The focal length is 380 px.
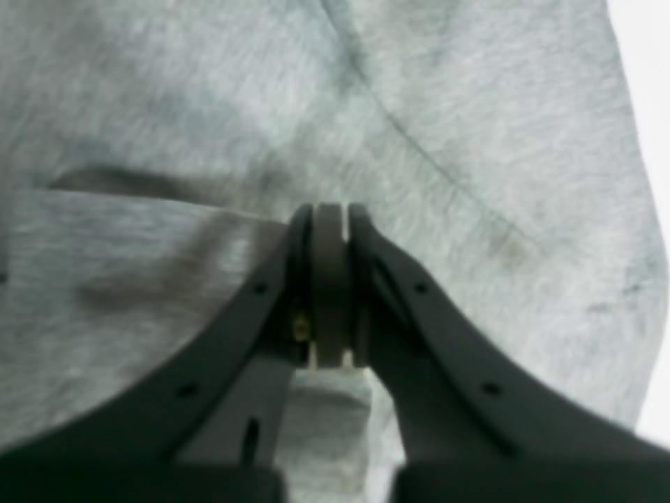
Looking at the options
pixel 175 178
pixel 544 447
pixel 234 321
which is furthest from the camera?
pixel 175 178

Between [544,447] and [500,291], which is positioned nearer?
[544,447]

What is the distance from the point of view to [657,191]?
0.611 ft

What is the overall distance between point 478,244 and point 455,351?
123 millimetres

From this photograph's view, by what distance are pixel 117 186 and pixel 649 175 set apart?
0.243 meters

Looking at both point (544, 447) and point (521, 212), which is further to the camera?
point (521, 212)

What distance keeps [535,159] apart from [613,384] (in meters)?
0.118

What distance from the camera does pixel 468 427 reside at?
5.7 cm

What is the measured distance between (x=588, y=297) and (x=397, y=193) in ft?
0.357

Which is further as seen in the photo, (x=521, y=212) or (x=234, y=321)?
(x=521, y=212)

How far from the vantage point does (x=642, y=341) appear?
0.187 metres

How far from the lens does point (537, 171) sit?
0.590 ft

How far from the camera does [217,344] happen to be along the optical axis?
69 millimetres

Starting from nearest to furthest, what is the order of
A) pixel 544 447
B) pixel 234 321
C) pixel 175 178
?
pixel 544 447
pixel 234 321
pixel 175 178

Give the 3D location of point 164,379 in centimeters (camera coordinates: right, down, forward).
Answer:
(-2.7, 2.0, 6.1)

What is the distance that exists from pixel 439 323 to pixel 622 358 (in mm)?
172

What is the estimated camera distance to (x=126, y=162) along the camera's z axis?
149 millimetres

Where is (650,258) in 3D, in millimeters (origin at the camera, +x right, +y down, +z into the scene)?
(157, 4, 187)

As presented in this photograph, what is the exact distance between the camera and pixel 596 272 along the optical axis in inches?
7.27

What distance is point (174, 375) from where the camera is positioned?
62mm

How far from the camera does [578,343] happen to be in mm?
184

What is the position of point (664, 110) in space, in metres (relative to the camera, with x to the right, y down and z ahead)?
(0.164, -0.070, 0.185)

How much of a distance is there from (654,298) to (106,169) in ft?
0.842
